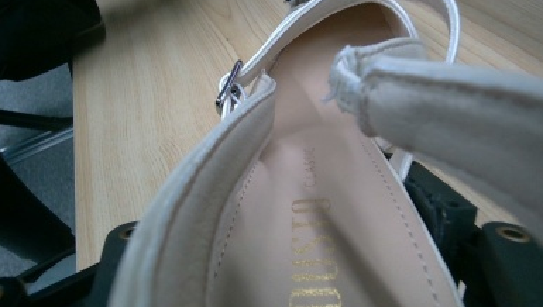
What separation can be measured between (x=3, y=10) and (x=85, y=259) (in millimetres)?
175

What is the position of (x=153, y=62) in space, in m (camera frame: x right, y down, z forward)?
(-0.086, -0.066, 0.222)

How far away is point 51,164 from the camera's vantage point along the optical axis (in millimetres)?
1054

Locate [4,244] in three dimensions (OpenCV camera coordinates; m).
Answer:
(-0.294, 0.100, 0.336)

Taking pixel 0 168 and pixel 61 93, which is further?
pixel 61 93

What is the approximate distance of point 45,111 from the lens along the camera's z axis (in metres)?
1.195

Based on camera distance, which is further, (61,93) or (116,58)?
(61,93)

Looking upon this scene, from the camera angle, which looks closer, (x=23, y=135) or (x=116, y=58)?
(x=116, y=58)

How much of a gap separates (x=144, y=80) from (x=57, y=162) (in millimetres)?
1066

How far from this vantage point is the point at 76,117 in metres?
0.203

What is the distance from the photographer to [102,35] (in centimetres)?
25.8

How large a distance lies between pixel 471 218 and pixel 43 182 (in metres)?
1.244

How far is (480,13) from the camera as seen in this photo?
0.183 metres

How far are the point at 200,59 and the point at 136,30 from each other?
0.274 ft

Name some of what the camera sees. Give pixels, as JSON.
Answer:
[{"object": "heel strap", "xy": [457, 106]}]

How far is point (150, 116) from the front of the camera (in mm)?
189

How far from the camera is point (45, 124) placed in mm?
1106

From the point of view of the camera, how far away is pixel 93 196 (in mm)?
162
